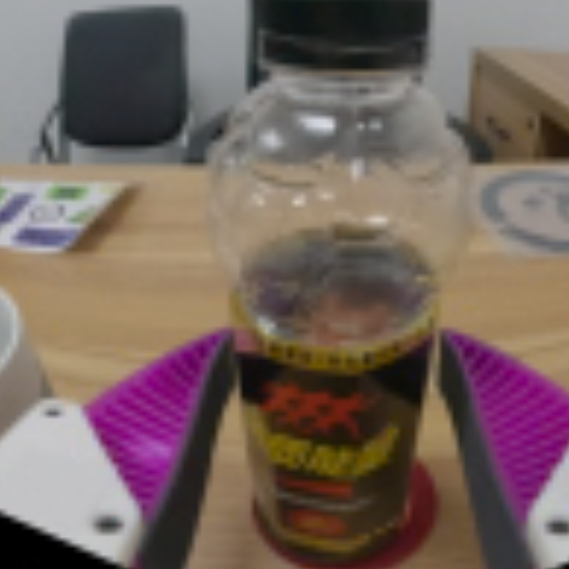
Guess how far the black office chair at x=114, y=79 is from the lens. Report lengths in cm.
128.4
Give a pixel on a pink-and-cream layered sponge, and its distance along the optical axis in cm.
pink-and-cream layered sponge not visible
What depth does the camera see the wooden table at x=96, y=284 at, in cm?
39.2
